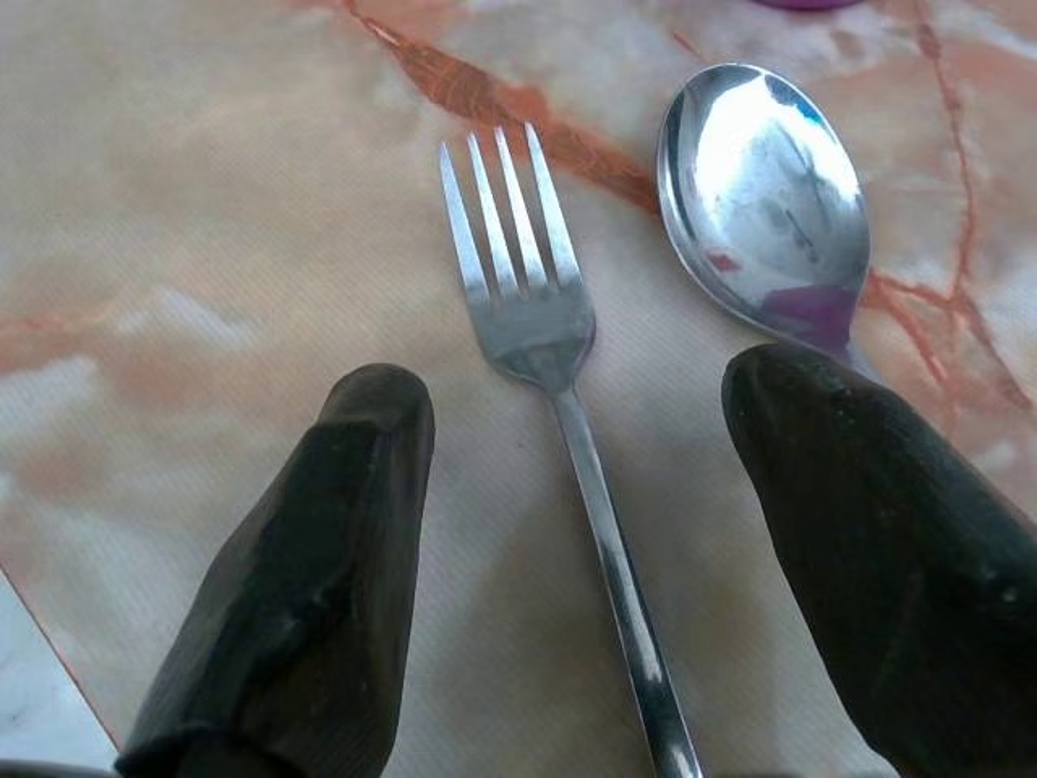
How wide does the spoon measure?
approximately 1.6 inches
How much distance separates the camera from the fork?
approximately 4.9 inches
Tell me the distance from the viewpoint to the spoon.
approximately 5.0 inches
